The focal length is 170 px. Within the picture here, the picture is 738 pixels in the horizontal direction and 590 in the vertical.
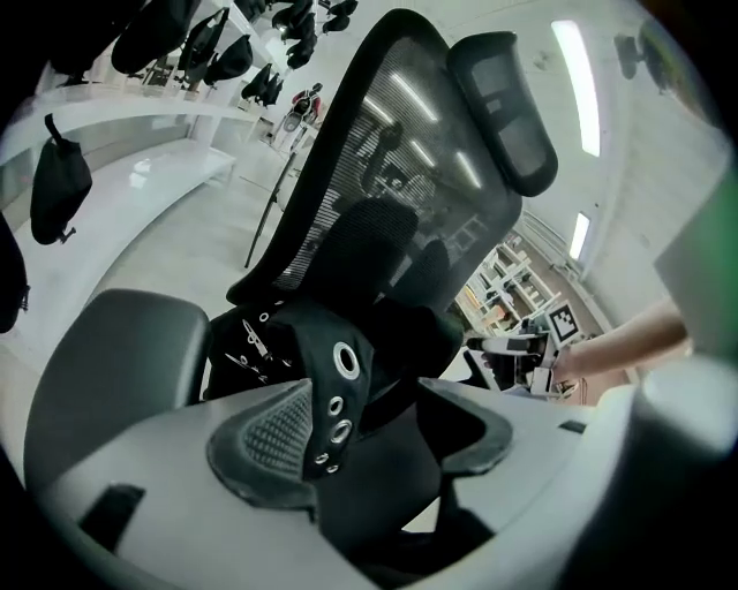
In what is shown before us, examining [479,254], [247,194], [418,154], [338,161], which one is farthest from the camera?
[247,194]

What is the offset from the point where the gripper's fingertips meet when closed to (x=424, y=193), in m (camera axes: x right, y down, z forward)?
(0.085, -0.221, 0.144)

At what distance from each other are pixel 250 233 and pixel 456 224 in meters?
1.292

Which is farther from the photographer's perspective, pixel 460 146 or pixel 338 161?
pixel 460 146

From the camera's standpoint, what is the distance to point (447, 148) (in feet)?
0.726

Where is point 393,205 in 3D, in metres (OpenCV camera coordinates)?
(0.038, -0.135, 0.245)

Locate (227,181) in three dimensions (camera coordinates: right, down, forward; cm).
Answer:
(-131.3, -106.4, 118.9)

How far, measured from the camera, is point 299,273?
23.1 centimetres

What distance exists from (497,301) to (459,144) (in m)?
4.213

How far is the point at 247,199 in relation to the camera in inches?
49.34

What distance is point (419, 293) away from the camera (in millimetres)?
369

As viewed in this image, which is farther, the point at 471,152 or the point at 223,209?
the point at 223,209

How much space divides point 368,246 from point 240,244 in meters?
1.083

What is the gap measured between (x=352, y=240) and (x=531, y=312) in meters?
4.374

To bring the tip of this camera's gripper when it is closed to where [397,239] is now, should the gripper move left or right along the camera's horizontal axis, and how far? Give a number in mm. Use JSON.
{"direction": "right", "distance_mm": 40}

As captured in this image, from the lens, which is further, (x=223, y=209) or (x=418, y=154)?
(x=223, y=209)

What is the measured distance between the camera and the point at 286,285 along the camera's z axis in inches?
9.12

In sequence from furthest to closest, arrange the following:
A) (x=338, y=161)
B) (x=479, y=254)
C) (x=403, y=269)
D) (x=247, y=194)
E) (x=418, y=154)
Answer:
(x=247, y=194) > (x=479, y=254) > (x=403, y=269) > (x=418, y=154) > (x=338, y=161)

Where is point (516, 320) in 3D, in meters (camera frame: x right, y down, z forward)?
(3.104, 0.548, 3.003)

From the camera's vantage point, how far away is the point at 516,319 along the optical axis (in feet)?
9.861

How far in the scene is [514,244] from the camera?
3499mm

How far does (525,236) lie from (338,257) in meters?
5.236

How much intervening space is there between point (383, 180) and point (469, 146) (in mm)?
195

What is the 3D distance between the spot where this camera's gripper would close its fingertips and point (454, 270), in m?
0.359

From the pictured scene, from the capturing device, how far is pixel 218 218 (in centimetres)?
91.0

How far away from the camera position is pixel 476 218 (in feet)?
1.079
